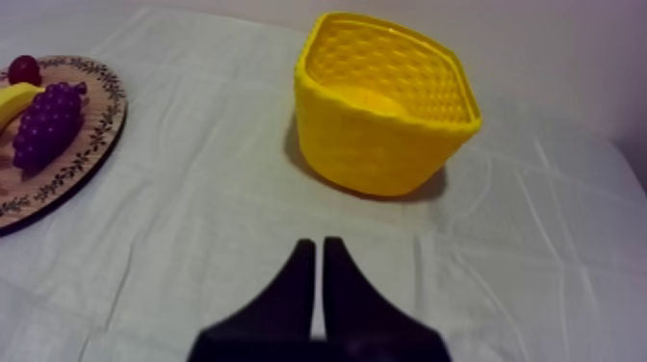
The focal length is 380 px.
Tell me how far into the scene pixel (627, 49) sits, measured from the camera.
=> I'd say 56.9 cm.
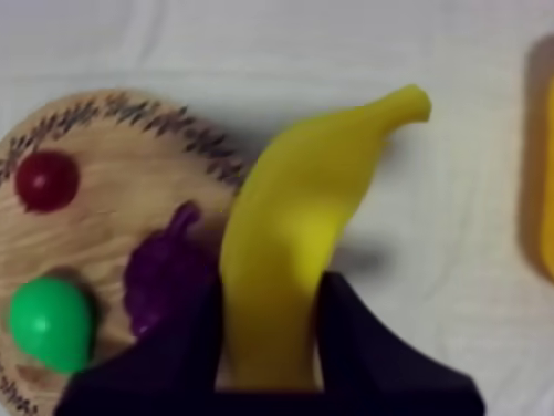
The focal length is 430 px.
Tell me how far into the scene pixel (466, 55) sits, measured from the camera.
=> I'd say 30.9 cm.
